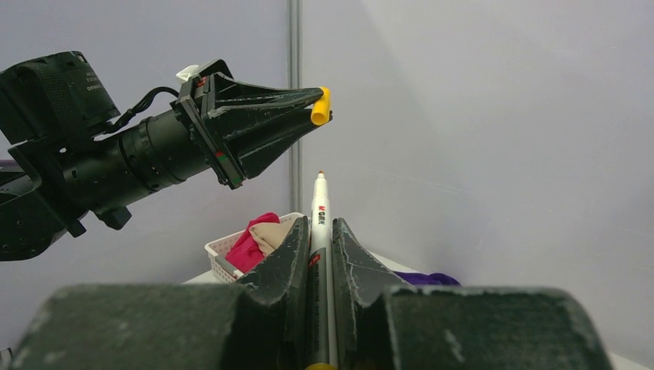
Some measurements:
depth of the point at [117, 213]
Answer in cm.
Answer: The range from the camera to the point at [117, 213] is 28.6 cm.
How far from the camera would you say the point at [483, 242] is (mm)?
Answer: In camera coordinates, the point at [483, 242] has a depth of 741 mm.
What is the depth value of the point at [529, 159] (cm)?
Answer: From the lens, the point at [529, 159] is about 64.6 cm away.
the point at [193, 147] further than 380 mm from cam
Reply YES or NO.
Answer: NO
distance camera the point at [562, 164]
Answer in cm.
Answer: The depth of the point at [562, 164] is 61.4 cm.
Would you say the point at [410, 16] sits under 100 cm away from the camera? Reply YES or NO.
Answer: YES
